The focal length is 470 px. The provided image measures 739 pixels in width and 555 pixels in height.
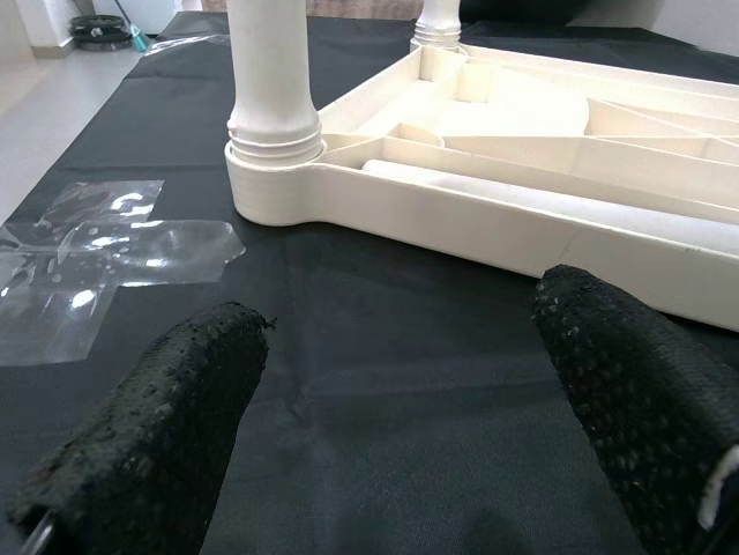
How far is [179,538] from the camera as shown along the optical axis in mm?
64

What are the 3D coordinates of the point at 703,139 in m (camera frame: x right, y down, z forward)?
(0.211, -0.085, 0.295)

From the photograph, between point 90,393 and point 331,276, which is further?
point 331,276

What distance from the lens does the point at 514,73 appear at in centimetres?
42.1

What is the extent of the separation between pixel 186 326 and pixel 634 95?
44.3cm

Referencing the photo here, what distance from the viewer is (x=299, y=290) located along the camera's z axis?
0.756ft

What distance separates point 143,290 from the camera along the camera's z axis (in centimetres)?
22.3

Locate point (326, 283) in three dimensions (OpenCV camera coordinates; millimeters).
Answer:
(-21, 4, 236)

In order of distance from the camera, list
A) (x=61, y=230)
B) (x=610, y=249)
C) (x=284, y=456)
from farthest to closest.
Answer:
(x=61, y=230)
(x=610, y=249)
(x=284, y=456)

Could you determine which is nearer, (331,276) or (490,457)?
(490,457)

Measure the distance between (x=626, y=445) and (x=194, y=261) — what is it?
0.21m

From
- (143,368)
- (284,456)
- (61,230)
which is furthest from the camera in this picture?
(61,230)

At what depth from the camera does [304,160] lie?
0.25m

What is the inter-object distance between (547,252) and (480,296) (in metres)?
0.04

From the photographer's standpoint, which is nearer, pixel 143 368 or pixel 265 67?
pixel 143 368

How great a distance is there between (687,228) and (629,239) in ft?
0.17

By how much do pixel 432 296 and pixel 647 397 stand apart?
168 mm

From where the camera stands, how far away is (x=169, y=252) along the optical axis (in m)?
0.24

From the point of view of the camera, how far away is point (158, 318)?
0.692 feet

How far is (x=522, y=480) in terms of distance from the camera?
164 millimetres

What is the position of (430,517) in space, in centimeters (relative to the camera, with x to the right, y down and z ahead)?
(2.0, 7.8, 15.2)

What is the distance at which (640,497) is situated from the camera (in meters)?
0.07

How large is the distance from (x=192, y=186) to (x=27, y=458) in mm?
185
